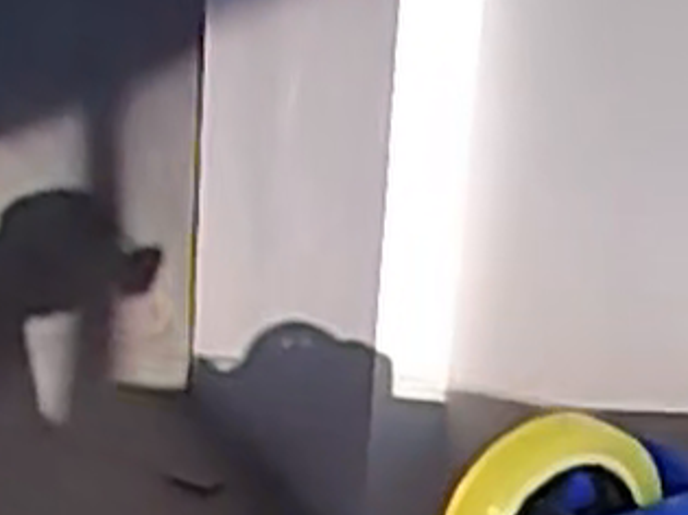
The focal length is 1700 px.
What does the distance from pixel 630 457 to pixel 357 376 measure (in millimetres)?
1111

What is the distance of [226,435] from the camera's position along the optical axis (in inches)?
80.48

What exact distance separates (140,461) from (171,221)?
0.61 meters

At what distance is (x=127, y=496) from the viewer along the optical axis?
189.7 centimetres

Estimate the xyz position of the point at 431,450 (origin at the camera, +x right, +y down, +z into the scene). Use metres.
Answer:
(0.089, 0.198, 1.751)

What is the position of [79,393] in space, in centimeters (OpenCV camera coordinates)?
(-33.8, 17.4, 215.5)

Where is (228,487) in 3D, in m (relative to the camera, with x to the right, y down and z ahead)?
(-0.131, 0.262, 1.927)

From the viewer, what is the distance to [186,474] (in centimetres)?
194.6

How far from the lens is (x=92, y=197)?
2.61 metres

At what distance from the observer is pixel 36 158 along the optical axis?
2.86 metres

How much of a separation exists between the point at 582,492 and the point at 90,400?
59.52 inches

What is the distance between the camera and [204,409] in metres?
2.09

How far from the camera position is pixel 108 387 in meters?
2.17

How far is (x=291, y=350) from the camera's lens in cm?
185.7

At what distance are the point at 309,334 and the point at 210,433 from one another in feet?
0.99

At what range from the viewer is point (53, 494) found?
6.269 ft
